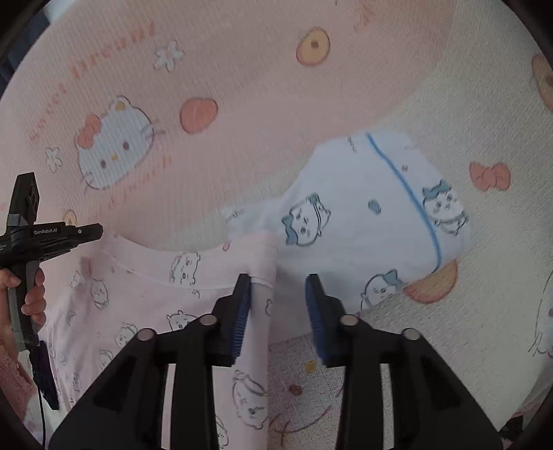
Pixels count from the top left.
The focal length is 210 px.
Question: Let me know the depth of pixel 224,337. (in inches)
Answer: 2.9 in

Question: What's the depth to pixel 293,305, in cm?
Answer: 14.8 cm

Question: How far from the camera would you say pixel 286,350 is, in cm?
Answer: 14.4 cm

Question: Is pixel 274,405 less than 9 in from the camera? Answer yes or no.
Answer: yes

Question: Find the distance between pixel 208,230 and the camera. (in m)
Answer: 0.208 m

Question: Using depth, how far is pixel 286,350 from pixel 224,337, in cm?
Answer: 9.0 cm

